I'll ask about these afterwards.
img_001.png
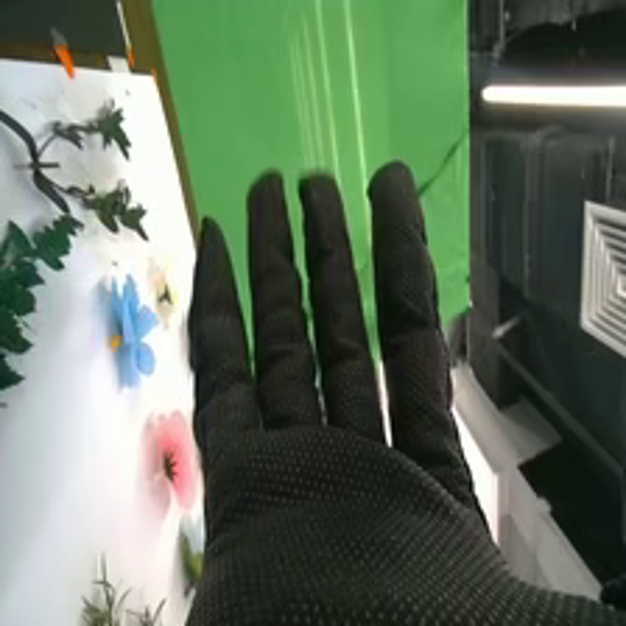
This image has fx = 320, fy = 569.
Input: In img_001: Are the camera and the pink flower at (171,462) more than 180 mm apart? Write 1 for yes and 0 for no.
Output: 1
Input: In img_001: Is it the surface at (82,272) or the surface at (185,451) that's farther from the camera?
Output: surface at (185,451)
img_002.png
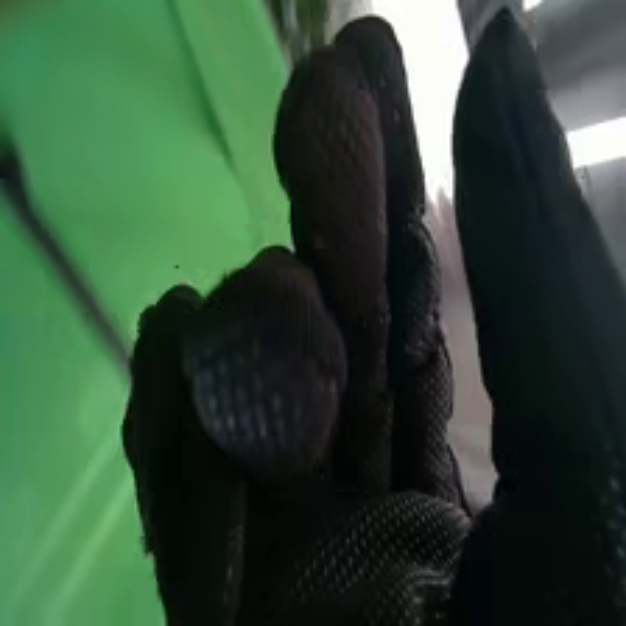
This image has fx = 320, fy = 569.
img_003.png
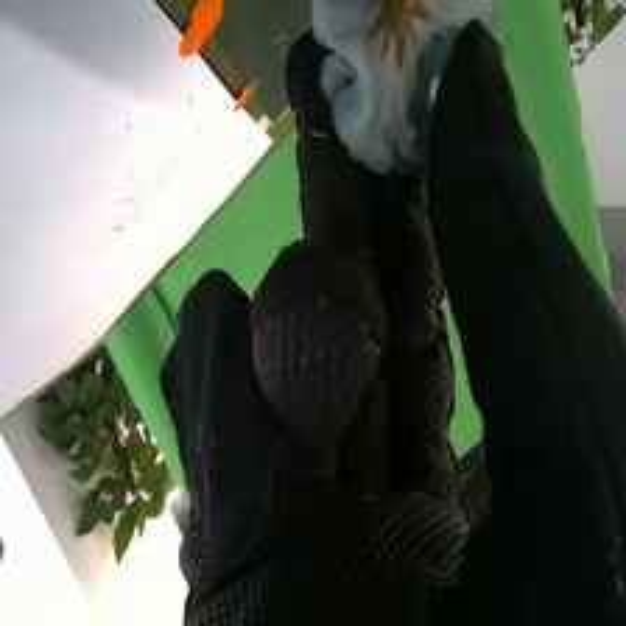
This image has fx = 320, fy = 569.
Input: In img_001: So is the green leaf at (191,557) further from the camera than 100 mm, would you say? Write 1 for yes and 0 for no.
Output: 1
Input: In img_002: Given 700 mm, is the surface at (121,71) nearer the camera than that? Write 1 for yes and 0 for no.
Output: 0
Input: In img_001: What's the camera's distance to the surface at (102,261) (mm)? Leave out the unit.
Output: 240
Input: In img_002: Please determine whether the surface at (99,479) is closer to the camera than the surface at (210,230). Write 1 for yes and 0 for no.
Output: 1
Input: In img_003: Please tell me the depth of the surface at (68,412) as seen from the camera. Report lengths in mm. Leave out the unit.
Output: 2448
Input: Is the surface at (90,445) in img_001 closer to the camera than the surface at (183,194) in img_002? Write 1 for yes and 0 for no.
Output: 1
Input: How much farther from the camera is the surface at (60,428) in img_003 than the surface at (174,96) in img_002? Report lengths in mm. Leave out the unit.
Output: 1248
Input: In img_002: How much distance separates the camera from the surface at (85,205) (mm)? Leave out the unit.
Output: 1020
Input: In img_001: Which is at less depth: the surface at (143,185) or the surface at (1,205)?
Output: surface at (1,205)
